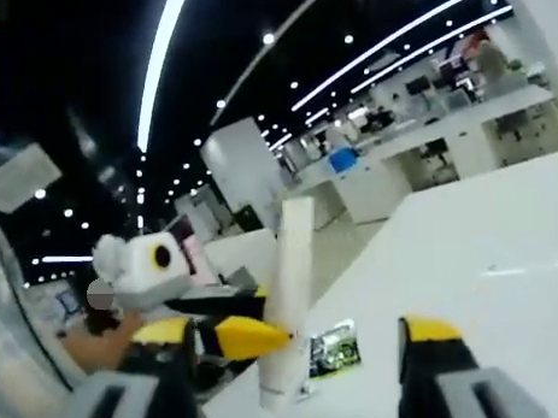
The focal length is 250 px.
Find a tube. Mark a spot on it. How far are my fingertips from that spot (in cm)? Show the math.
Where the fingertips would meet: pixel (317, 311), depth: about 12.8 cm
Tube: pixel (291, 271), depth: about 15.6 cm
Ahead = object depth - fingertip depth = 15.6 - 12.8 = 2.8 cm
Right of the fingertips: about -1.5 cm
Down from the fingertips: about -1.6 cm
Straight-line distance = sqrt(ahead^2 + right^2 + down^2) = sqrt(2.8^2 + (-1.5)^2 + (-1.6)^2) = 3.6 cm
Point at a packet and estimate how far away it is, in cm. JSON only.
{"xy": [334, 349], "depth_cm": 48.1}
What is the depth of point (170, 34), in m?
1.446
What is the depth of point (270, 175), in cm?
486.9
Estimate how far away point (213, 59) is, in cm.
276.2
